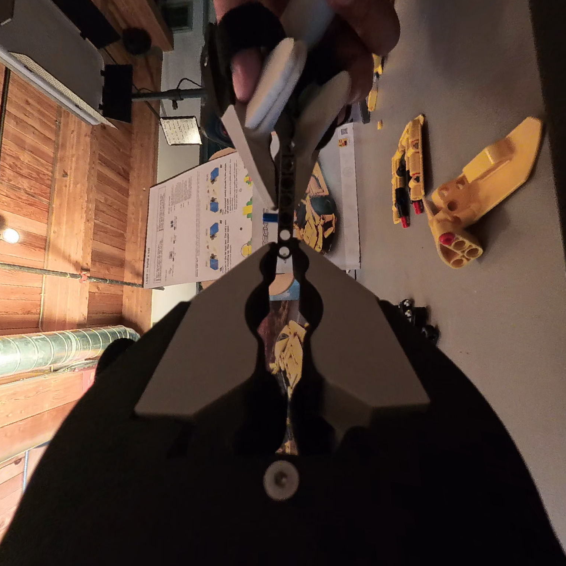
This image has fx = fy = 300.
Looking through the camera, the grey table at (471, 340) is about 14.7 centimetres away.
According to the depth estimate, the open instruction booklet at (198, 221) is 70.0 centimetres from the camera.
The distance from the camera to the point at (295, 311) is 59.1 centimetres.
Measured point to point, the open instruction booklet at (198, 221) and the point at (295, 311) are 31.9 centimetres apart.
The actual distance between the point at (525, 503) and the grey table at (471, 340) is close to 11.0 centimetres.
